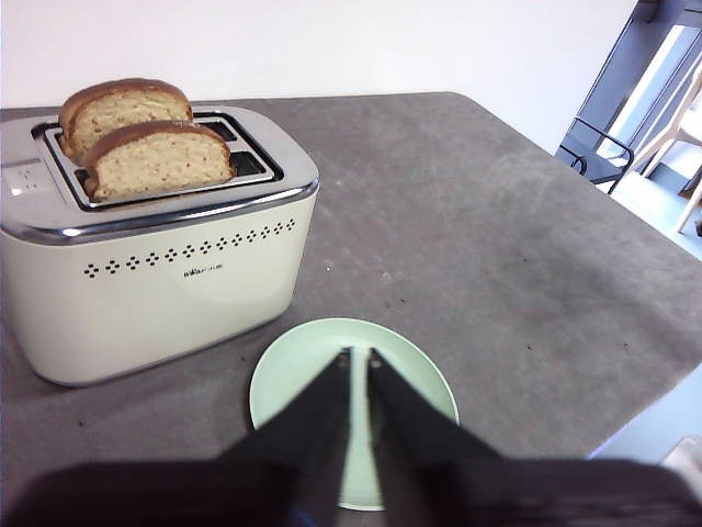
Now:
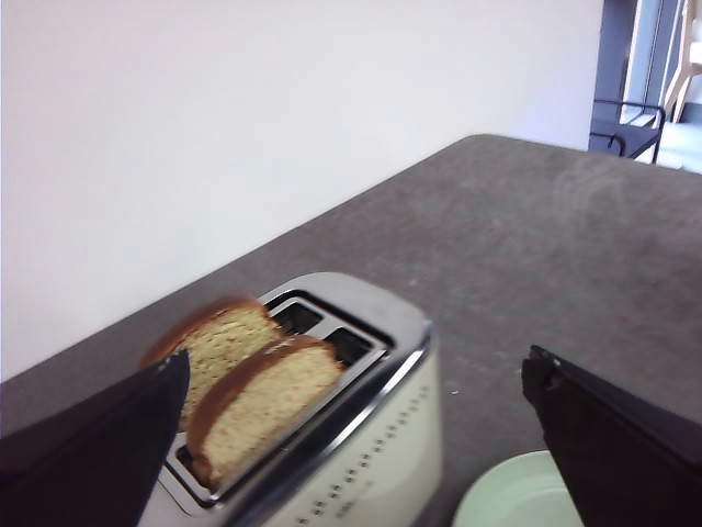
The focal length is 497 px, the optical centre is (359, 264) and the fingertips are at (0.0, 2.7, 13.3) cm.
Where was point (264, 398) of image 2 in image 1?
[159, 156]
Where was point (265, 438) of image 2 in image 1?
[149, 189]
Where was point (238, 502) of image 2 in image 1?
[109, 215]
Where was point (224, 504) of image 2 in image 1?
[97, 213]
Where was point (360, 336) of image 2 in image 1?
[258, 162]
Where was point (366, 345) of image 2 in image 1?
[260, 170]
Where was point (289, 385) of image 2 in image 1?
[183, 159]
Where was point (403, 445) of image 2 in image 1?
[257, 254]
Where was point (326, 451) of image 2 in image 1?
[192, 216]
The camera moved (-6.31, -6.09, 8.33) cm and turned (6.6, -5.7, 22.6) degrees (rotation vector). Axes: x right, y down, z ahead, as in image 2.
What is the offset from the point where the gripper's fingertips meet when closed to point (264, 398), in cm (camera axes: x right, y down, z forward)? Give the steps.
Match in image 1: (159, 156)
Lens distortion: small
Corrected for the turn = (159, 156) rotated by (-6.6, 5.7, -22.6) degrees = (201, 288)
Shift in y = 288 - 398 = -110 px
Pixels from centre = 288 - 264 = 24 px
Depth = (focal length · move down - pixels from centre · move ahead) / shift = (497 · (-6.09) - 24 · 8.33) / (-110) = (-3026.73 - 199.92) / (-110) = -3226.65 / (-110) = 29.3 cm
Right of the camera = (x - centre x) · depth / focal length = (264 - 359) · 29.3 / 497 = -5.6 cm
Down from the camera = (y - centre y) · depth / focal length = (398 - 264) · 29.3 / 497 = 7.9 cm
Offset = (right, down, depth) - fingertips = (-5.6, 7.9, 29.3) - (0.0, 2.7, 13.3) = (-5.6, 5.2, 16.0) cm
Between the fingers? no
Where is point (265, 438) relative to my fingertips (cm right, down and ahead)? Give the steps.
Match in image 1: (149, 189)
Lens distortion: small
Corrected for the turn = (149, 189) rotated by (-6.6, 5.7, -22.6) degrees = (203, 321)
Shift in y = 321 - 438 = -117 px
Pixels from centre = 321 - 264 = 57 px
Depth = (focal length · move down - pixels from centre · move ahead) / shift = (497 · (-6.09) - 57 · 8.33) / (-117) = (-3026.73 - 474.81) / (-117) = -3501.54 / (-117) = 29.9 cm
Right of the camera = (x - centre x) · depth / focal length = (265 - 359) · 29.9 / 497 = -5.7 cm
Down from the camera = (y - centre y) · depth / focal length = (438 - 264) · 29.9 / 497 = 10.5 cm
Offset = (right, down, depth) - fingertips = (-5.7, 10.5, 29.9) - (0.0, 2.7, 13.3) = (-5.7, 7.8, 16.6) cm
Between the fingers? no
